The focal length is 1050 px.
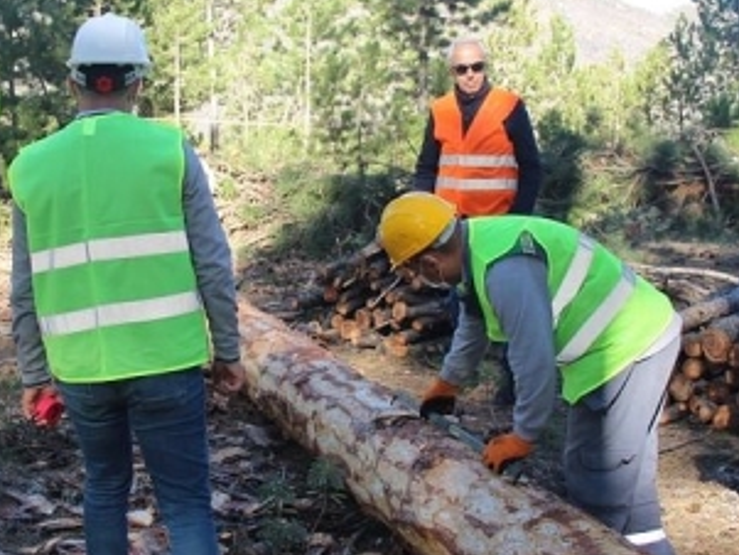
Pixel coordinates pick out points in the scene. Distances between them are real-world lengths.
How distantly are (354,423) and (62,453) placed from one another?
5.96 feet

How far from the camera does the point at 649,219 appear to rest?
12.7m

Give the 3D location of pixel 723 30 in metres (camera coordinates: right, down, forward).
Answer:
(11.40, -8.01, 34.80)

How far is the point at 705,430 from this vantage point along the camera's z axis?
21.1 feet

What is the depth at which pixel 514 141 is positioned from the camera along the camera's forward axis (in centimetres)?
621

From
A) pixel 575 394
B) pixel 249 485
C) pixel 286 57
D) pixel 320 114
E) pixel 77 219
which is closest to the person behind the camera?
pixel 77 219

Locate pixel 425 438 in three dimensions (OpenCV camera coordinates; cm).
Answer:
(23, 67, 447)

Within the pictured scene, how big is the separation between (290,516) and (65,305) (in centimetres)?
211

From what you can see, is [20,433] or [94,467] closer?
[94,467]

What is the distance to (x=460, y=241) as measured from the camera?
12.4 ft

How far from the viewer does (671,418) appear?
6654 millimetres

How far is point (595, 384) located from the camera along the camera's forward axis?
12.9ft

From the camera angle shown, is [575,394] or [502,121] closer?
[575,394]

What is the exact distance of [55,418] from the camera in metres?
3.61

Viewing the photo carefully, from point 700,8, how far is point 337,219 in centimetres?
2828

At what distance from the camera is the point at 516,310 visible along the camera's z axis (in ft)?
11.8

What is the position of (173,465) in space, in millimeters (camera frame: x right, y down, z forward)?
(-624, 594, 3326)

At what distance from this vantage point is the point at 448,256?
3.77m

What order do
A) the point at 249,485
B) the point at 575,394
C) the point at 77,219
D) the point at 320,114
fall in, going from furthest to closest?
the point at 320,114 > the point at 249,485 > the point at 575,394 > the point at 77,219

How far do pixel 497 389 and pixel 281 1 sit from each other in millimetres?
28808

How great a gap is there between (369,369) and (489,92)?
2.19 m

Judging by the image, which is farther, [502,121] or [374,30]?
[374,30]

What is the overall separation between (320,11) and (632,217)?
1586 cm
